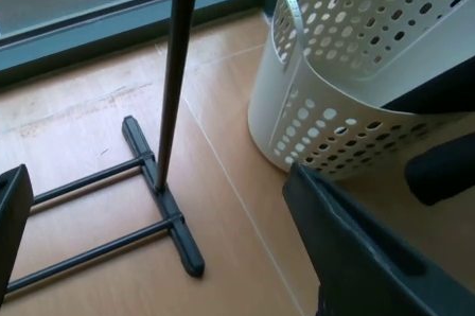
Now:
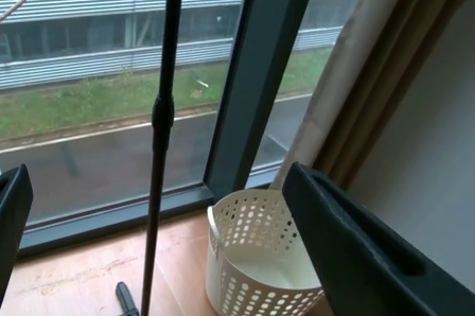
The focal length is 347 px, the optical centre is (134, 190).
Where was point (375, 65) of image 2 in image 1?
out of view
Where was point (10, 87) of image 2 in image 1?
out of view
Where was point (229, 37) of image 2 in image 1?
out of view
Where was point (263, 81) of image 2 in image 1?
out of view
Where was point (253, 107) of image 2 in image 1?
out of view
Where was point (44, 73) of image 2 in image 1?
out of view
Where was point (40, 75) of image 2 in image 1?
out of view
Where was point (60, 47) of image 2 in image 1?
out of view
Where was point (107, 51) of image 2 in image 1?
out of view
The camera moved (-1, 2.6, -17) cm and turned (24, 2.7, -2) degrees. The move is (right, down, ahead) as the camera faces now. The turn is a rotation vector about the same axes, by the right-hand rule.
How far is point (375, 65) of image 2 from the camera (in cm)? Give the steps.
In image 1: out of view, so can't triangulate
Depth ≈ 75.9 cm
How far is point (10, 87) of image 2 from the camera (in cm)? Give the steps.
In image 1: out of view, so can't triangulate
Depth ≈ 77.1 cm
